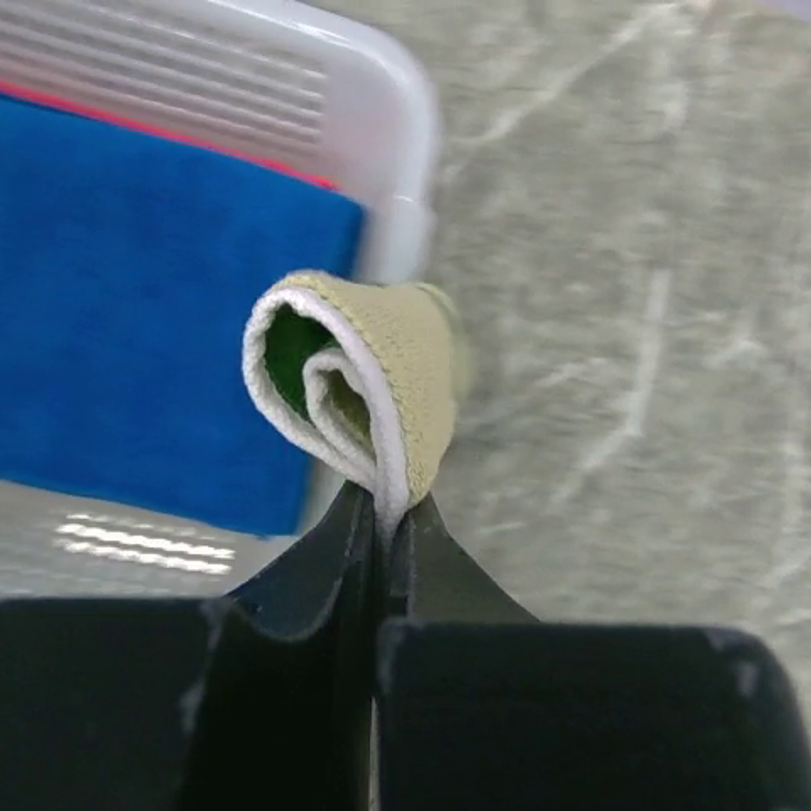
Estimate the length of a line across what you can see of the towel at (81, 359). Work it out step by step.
Real span ≈ 14.7 cm
Edges: (56, 490), (126, 130)
Span in the image = √((126 − 56)² + (490 − 130)²) = 367 px
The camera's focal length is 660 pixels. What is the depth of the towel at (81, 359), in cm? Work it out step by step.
Depth = focal length × real span / span in the image = 660 × 14.7 / 367 = 26.4 cm
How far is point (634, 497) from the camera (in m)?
0.41
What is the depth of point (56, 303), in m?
0.26
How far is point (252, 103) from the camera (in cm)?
29.5
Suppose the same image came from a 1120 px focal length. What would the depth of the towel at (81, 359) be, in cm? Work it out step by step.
Depth = focal length × real span / span in the image = 1120 × 14.7 / 367 = 44.9 cm
